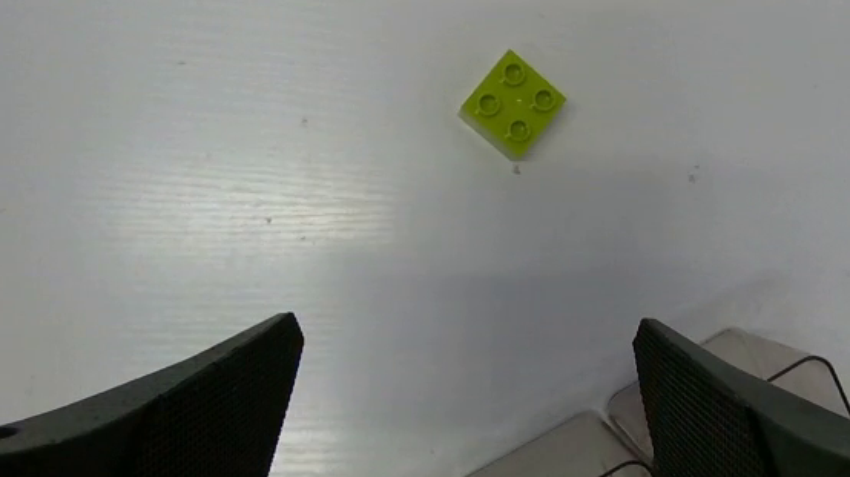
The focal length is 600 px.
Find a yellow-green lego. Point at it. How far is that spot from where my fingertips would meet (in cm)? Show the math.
Where the fingertips would meet: pixel (464, 326), depth ~ 14.9 cm
Yellow-green lego: pixel (513, 105), depth ~ 24.2 cm
Ahead = object depth - fingertip depth = 24.2 - 14.9 = 9.3 cm
Right of the fingertips ~ 1.6 cm
Down from the fingertips ~ -7.8 cm
Straight-line distance = sqrt(ahead**2 + right**2 + down**2) = sqrt(9.3**2 + 1.6**2 + (-7.8)**2) = 12.2 cm
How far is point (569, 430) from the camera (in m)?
0.267
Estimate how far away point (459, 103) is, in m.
0.257
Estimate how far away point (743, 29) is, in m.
0.269
